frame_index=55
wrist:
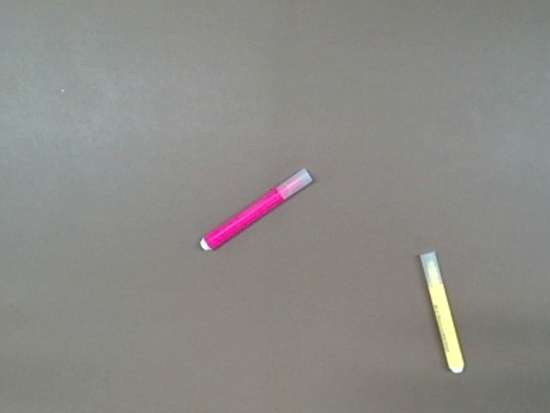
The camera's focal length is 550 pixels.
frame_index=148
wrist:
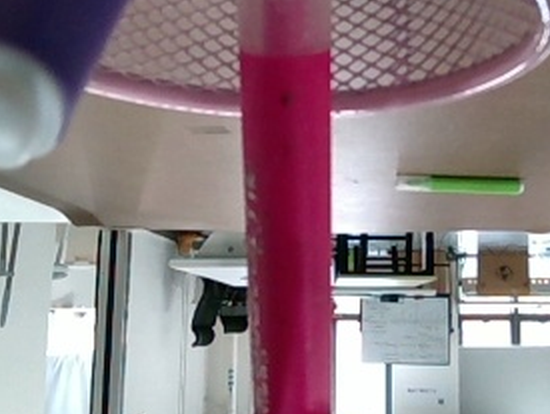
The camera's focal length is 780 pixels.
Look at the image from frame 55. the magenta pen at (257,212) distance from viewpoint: 57.6 cm
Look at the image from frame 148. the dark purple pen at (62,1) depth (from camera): 8.5 cm
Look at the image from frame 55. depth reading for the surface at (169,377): 59.1 cm
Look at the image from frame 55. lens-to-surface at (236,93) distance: 58.1 cm
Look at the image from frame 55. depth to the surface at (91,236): 59.0 cm
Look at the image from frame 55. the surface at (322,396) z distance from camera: 58.6 cm
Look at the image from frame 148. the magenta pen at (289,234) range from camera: 12.9 cm
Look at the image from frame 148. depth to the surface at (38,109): 8.1 cm
